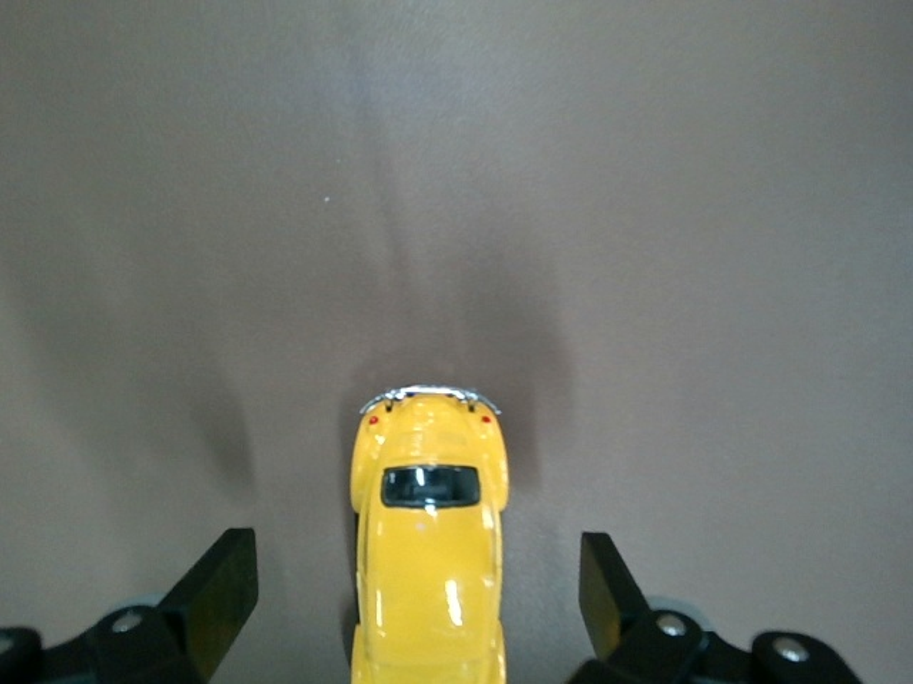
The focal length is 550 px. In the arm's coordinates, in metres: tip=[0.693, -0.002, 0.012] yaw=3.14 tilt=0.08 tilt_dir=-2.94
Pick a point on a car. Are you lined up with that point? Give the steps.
Car: at (427, 549)
Spot straight below the gripper: (423, 544)
Gap right in the picture ≈ 0.001 m
Gap up in the picture ≈ 0.009 m
Picture right, in the arm's axes = (cos(yaw), sin(yaw)) = (cos(3.14), sin(3.14)) = (-1.000, 0.002)
Picture up, in the arm's axes = (-sin(yaw), cos(yaw)) = (-0.002, -1.000)
Move = gap right · picture right + gap up · picture up = 0.001 · (-1.000, 0.002) + 0.009 · (-0.002, -1.000) = (-0.001, -0.009) m
Target = tip + move = (0.693, -0.002) + (-0.001, -0.009) = (0.692, -0.011) m
Distance to move = √((-0.001)² + (-0.009)²) = 0.009 m
Lined up (within 0.02 m)? 0.009 < 0.02, so yes
